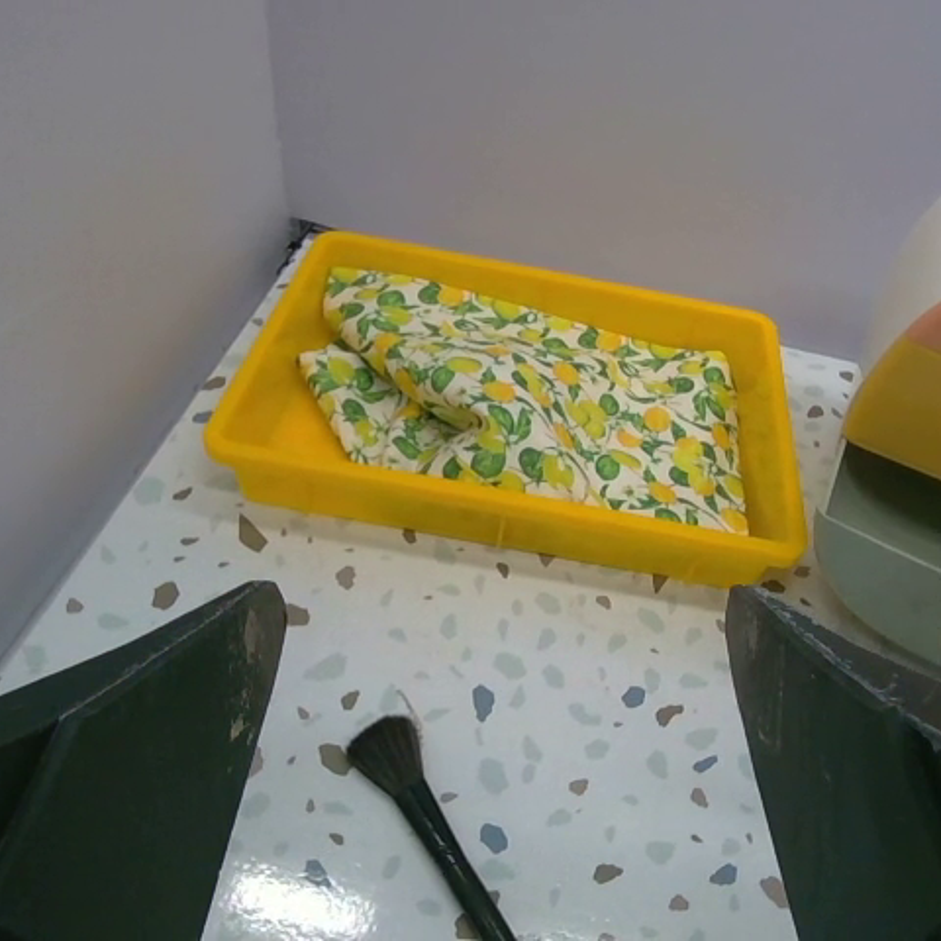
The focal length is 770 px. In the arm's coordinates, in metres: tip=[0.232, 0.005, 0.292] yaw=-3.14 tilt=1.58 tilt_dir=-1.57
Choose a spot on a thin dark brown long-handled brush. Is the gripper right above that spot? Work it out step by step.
Thin dark brown long-handled brush: pixel (383, 749)
Where the gripper would land: (441, 929)
Error right in the picture ≈ -0.038 m
Error up in the picture ≈ 0.079 m
Picture right, in the arm's axes = (cos(yaw), sin(yaw)) = (cos(-3.14), sin(-3.14)) = (-1.000, -0.002)
Picture up, in the arm's axes = (-sin(yaw), cos(yaw)) = (0.002, -1.000)
Move = error right × picture right + error up × picture up = -0.038 × (-1.000, -0.002) + 0.079 × (0.002, -1.000) = (0.038, -0.079) m
Target = tip + move = (0.232, 0.005) + (0.038, -0.079) = (0.270, -0.074) m
Distance to move = √(0.038² + (-0.079)²) = 0.088 m
Lined up (within 0.02 m)? 0.088 ≥ 0.02, so no
